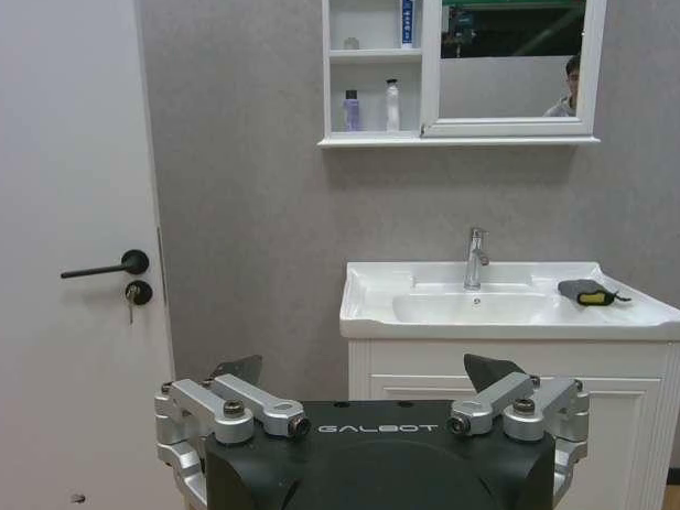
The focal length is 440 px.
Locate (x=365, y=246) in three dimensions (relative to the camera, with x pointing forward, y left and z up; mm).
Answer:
(1429, -83, 28)

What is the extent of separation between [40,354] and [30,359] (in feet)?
0.081

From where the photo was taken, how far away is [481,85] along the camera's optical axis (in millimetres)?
1239

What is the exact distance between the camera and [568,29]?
1.190 m

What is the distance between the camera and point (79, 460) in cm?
96.0

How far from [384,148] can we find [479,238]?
40.6 cm

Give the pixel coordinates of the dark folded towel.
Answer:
(587, 292)

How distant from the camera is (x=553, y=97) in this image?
123.4 centimetres

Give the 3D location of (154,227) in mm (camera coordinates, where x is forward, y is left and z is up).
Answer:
(846, 361, 54)

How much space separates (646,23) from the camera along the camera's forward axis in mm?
1259

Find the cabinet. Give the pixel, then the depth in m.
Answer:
(379,69), 1.317 m

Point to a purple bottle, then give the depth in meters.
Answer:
[352, 111], 1.274 meters

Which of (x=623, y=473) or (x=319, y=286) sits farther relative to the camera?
(x=319, y=286)

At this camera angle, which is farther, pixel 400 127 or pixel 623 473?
pixel 400 127

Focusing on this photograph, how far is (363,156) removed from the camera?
1.371m

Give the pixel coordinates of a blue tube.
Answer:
(407,14)

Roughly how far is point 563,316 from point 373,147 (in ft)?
2.475

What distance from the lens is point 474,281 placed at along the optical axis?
1352 millimetres

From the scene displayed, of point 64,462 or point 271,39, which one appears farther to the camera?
point 271,39

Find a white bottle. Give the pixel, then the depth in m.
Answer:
(392, 106), 1.273 m

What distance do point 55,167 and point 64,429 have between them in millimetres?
565

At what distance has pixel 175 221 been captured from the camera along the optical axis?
1.447m
